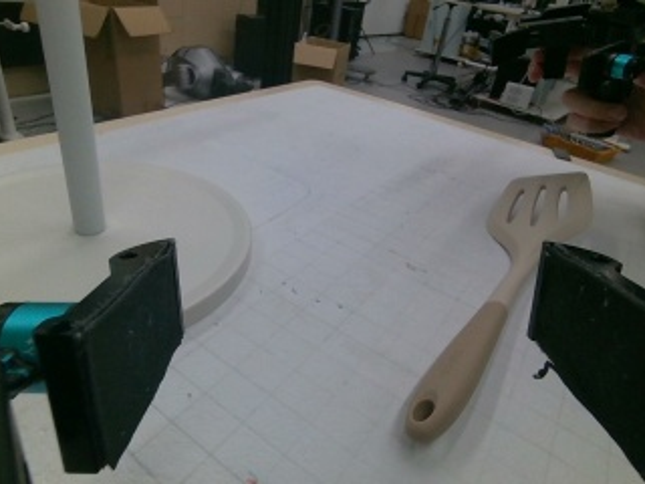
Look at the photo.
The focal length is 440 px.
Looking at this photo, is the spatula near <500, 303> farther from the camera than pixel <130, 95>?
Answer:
no
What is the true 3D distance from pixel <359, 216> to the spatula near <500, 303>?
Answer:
137 mm
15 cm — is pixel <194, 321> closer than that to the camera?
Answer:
no
